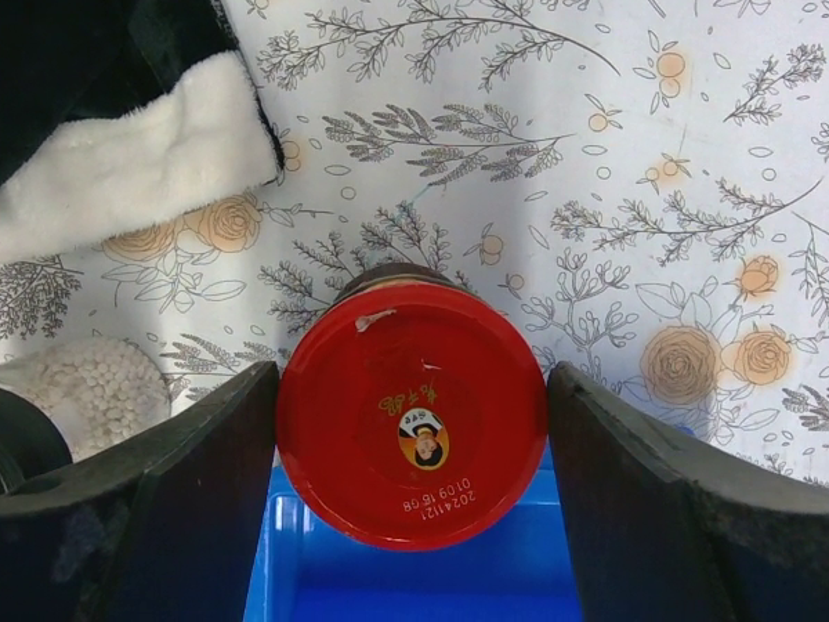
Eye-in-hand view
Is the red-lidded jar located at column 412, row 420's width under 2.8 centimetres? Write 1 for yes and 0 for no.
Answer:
0
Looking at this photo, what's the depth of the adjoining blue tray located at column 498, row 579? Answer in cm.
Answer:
29 centimetres
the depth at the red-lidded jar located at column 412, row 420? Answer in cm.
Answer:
14 centimetres
